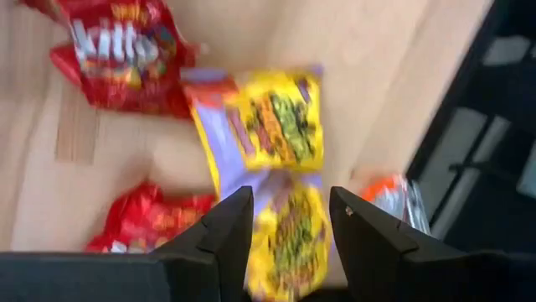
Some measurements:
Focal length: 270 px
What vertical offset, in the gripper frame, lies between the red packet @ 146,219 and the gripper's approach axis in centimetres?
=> down by 2.5
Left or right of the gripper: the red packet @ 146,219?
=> left
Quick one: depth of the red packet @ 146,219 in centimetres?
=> 14.0
